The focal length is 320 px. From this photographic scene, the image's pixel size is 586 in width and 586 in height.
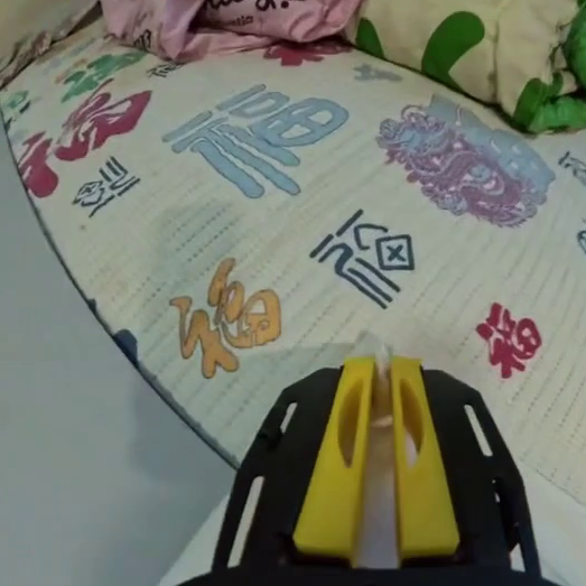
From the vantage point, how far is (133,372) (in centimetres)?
21.3

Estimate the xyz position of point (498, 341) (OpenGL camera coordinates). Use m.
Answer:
(0.157, -0.033, -0.206)

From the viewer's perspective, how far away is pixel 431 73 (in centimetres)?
39.6

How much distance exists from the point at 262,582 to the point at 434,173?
1.120ft

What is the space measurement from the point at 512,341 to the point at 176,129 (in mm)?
416

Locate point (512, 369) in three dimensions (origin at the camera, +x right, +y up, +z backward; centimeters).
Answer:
(16.5, -5.4, -19.4)

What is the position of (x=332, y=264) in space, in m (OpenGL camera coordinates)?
(0.029, 0.022, -0.244)

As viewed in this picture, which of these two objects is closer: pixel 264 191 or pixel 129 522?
pixel 129 522

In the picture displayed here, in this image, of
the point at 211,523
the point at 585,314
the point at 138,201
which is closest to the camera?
the point at 211,523

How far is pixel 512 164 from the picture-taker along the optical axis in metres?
0.310

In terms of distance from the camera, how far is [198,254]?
0.847ft

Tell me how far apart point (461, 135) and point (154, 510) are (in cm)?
47.3

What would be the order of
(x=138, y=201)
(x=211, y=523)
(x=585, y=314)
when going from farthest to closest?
(x=138, y=201) > (x=585, y=314) > (x=211, y=523)

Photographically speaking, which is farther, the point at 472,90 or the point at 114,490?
the point at 472,90

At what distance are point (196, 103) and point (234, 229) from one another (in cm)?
23.8

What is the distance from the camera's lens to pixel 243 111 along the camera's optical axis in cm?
35.8

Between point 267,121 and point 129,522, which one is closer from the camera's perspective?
point 129,522

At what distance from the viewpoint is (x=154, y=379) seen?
210 mm

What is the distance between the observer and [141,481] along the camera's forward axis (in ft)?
0.581

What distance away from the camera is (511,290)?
0.227 metres

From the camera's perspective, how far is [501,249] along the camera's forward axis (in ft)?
0.810

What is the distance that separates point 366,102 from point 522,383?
14.40 inches

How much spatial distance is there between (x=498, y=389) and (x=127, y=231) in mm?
341
